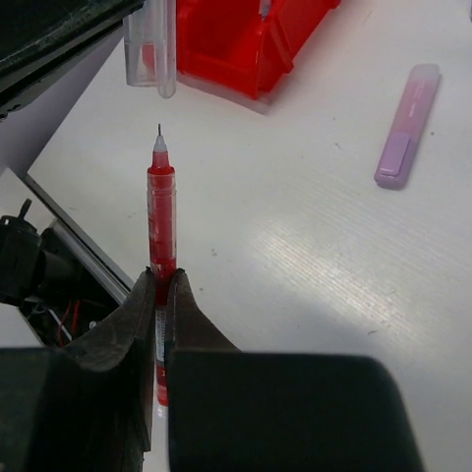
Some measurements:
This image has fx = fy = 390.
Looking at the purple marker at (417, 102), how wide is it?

Roughly 2.4 centimeters.

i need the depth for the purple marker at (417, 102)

Roughly 33.2 centimeters.

